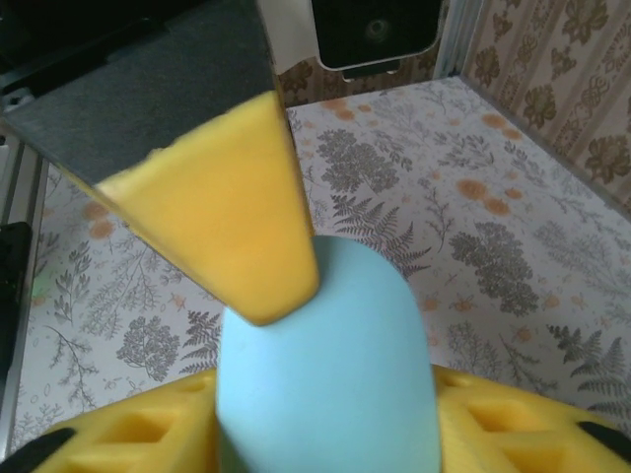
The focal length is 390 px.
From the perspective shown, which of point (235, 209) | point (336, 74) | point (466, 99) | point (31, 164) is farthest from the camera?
point (336, 74)

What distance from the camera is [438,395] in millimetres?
74

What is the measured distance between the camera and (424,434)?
0.226ft

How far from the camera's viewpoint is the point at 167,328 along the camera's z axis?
0.390m

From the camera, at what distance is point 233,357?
7.4cm

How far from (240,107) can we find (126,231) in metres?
0.471

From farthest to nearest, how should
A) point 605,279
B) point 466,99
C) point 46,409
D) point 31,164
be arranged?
1. point 466,99
2. point 31,164
3. point 605,279
4. point 46,409

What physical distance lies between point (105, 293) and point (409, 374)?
427 mm

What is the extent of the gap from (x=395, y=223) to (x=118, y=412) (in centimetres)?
43.8

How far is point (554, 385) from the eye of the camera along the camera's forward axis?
1.158 ft

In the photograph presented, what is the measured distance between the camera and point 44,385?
1.156 feet

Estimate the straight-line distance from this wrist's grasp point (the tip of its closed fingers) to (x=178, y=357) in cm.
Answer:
31.9

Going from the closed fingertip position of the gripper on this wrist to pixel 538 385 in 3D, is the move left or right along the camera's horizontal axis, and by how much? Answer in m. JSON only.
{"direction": "right", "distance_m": 0.203}

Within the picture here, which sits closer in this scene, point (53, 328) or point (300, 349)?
point (300, 349)

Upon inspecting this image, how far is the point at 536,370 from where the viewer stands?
1.189 ft

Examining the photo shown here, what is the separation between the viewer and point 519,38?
626 mm

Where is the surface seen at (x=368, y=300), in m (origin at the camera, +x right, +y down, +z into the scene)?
(0.010, 0.013, 0.078)

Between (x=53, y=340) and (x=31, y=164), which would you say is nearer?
(x=53, y=340)

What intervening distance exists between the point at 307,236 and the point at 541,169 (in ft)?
1.928

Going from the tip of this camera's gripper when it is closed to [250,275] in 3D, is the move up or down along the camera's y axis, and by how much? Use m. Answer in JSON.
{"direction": "up", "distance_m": 0.029}

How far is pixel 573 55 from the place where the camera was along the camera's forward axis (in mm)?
547

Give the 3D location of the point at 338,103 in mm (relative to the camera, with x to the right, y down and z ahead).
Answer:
(35, -228, 662)

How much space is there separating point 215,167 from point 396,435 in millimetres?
55

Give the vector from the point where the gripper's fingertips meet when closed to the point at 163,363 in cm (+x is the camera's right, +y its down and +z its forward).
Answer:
(-15.0, 8.6, 27.3)

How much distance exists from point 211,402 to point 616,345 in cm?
44.6

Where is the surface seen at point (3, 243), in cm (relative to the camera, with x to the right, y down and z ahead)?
(-36.3, 0.9, 43.8)

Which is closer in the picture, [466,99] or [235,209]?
[235,209]
